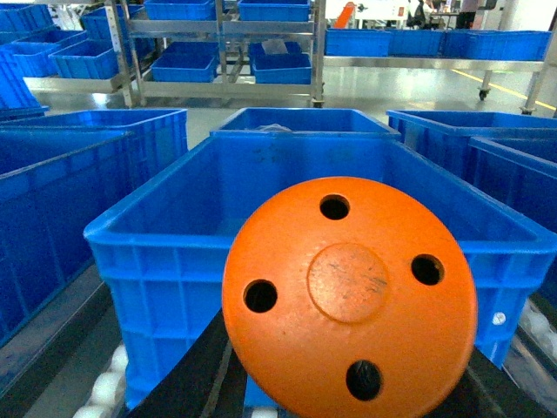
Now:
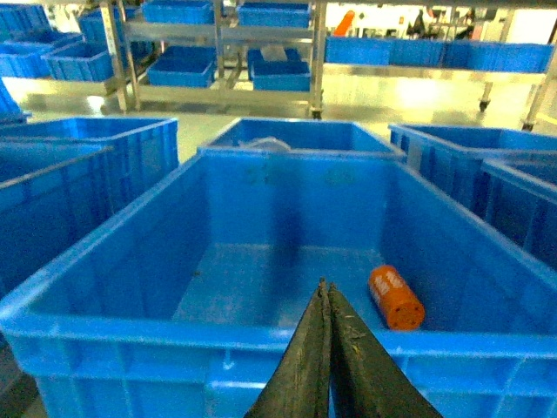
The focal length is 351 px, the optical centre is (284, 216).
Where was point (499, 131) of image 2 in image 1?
[492, 115]
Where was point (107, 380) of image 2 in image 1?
[166, 283]
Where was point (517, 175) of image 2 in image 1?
[499, 147]
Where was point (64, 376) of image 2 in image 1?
[136, 279]
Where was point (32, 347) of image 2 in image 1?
[112, 260]
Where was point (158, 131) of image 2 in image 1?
[170, 120]
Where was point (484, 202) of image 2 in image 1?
[473, 173]
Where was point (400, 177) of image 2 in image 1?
[394, 152]
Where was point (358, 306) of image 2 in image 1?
hidden
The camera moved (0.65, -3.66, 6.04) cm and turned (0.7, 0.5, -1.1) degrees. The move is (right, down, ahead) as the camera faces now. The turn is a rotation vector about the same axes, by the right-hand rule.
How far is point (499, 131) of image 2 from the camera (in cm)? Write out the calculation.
In image 1: (492, 115)
Lens distortion: small
With the camera's turn undone = (492, 115) rotated by (-0.7, -0.5, 1.1) degrees = (489, 124)
Parallax in x = 489 - 499 = -10 px
Pixels from centre = 489 - 284 = 205 px
Depth = (focal length × move right - pixels from centre × move ahead) / parallax = (351 × 0.65 - 205 × 6.04) / (-10) = (228.15 - 1238.2) / (-10) = -1010.05 / (-10) = 101.0 cm
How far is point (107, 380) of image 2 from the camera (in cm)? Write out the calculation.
In image 1: (166, 283)
Lens distortion: small
With the camera's turn undone = (166, 283) rotated by (-0.7, -0.5, 1.1) degrees = (161, 285)
Parallax in y = 285 - 380 = -95 px
Pixels from centre = 285 - 216 = 69 px
Depth = (focal length × move down - pixels from centre × move ahead) / parallax = (351 × (-3.66) - 69 × 6.04) / (-95) = (-1284.66 - 416.76) / (-95) = -1701.42 / (-95) = 17.9 cm
